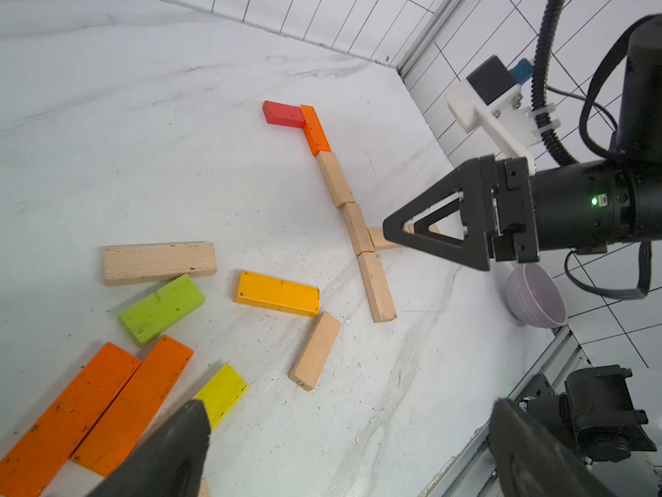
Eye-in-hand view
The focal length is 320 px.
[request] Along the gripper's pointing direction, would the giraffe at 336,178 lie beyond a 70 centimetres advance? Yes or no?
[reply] No
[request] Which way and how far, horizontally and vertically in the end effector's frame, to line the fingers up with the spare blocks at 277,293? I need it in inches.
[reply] Move the gripper 2.6 inches to the left and 4.5 inches down.
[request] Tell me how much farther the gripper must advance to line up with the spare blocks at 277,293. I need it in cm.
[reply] Something like 20.7 centimetres.
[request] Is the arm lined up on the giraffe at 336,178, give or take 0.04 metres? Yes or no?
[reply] No
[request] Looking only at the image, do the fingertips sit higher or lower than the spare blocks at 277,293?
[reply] In the image, the fingertips appear lower than the spare blocks at 277,293.
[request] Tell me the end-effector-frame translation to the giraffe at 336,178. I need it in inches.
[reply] The fingertips will meet the giraffe at 336,178 after a gripper-frame move of 0.3 inches to the left, 2.1 inches down and 15.4 inches forward.
